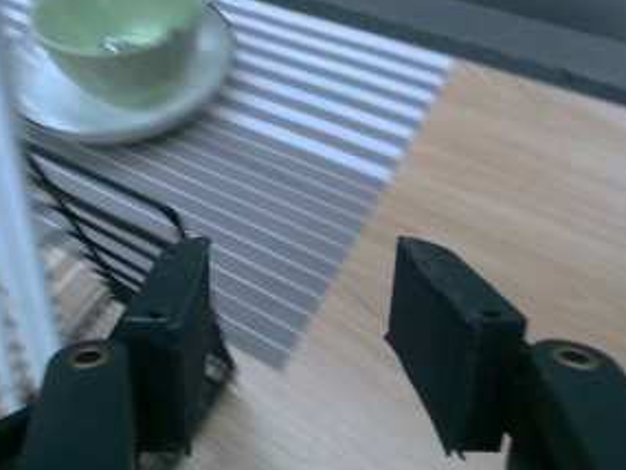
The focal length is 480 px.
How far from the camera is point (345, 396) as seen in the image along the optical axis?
0.826 ft

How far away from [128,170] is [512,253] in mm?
261

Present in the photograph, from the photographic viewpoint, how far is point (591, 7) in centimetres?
150.0

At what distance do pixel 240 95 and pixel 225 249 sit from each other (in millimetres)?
146

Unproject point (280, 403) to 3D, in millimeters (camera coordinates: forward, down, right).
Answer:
(248, 88, -18)

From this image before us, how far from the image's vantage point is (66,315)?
10.54 inches

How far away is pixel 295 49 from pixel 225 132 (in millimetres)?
114

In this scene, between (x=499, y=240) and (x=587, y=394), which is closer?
(x=587, y=394)

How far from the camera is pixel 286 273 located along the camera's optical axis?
29.0 centimetres

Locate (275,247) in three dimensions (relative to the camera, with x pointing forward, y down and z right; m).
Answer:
(0.301, 0.008, -0.024)

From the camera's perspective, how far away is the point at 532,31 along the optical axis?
1.430 metres

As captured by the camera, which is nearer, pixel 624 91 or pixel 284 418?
pixel 284 418

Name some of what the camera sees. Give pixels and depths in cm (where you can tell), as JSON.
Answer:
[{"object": "pale green bowl", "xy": [117, 31], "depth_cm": 37.6}, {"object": "white saucer", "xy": [209, 64], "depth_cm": 36.3}, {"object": "black wire basket", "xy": [95, 233]}, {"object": "grey striped placemat", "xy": [315, 146], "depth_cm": 35.2}]

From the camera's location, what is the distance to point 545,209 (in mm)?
326

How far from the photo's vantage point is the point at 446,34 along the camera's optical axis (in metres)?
1.413

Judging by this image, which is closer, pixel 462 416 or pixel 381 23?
pixel 462 416

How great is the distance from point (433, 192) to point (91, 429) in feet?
0.993

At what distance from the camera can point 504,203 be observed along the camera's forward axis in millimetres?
328
